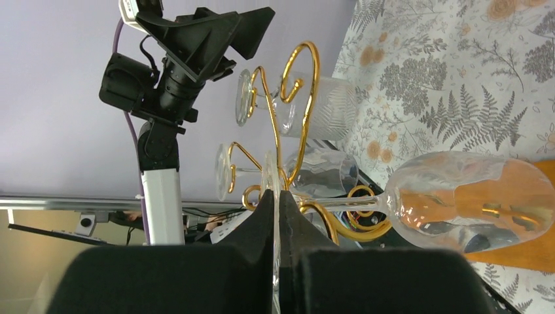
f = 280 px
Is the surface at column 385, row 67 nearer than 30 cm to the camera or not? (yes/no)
No.

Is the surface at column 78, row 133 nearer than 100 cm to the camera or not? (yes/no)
Yes.

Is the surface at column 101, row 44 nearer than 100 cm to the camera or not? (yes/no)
Yes.

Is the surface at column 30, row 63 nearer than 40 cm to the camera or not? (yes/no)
No.

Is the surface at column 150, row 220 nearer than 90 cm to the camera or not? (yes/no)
Yes.

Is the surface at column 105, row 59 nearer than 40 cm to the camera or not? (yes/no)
No.

